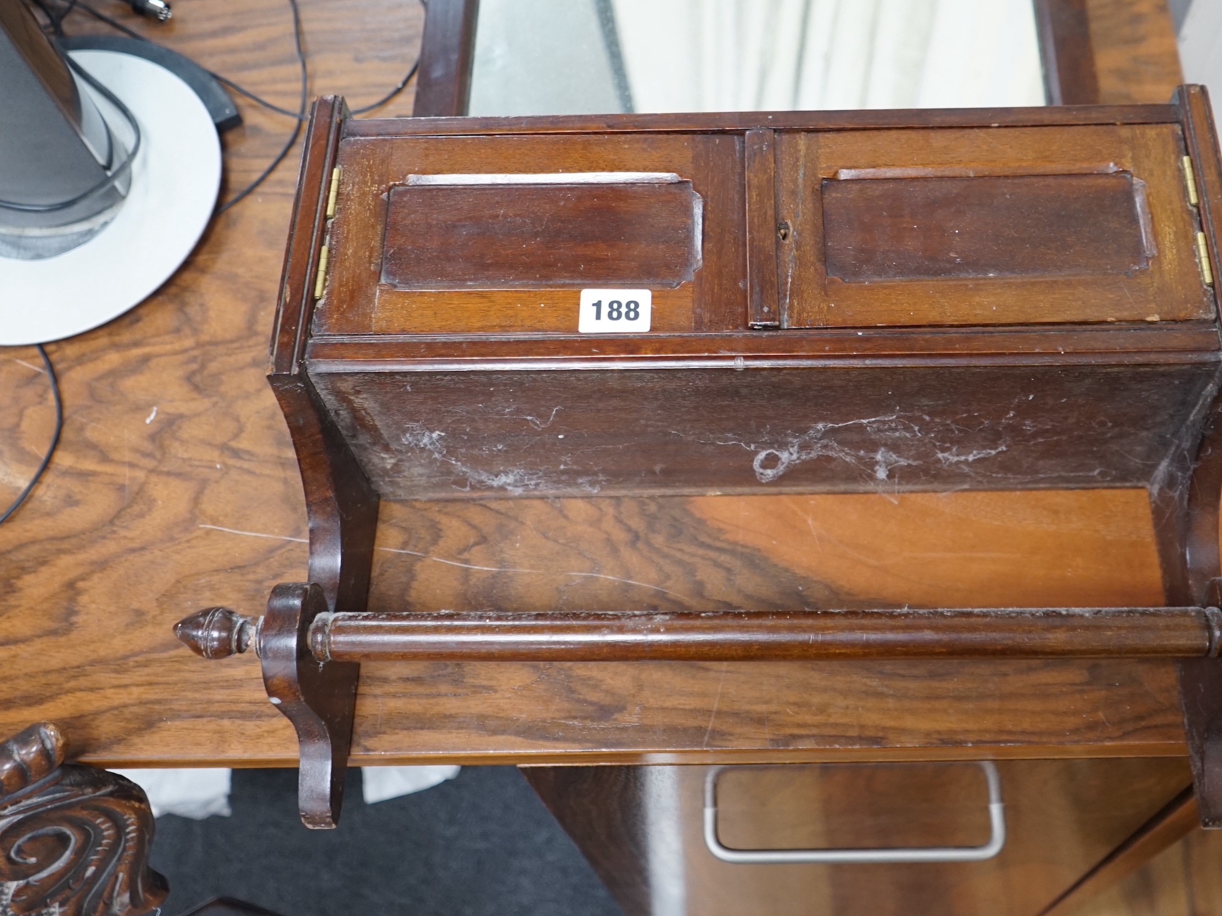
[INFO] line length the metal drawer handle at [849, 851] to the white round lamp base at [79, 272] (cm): 61.9
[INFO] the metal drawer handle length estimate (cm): 19.0
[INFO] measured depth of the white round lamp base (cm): 105.6
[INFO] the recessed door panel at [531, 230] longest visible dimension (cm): 21.3
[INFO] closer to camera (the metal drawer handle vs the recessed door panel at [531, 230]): recessed door panel
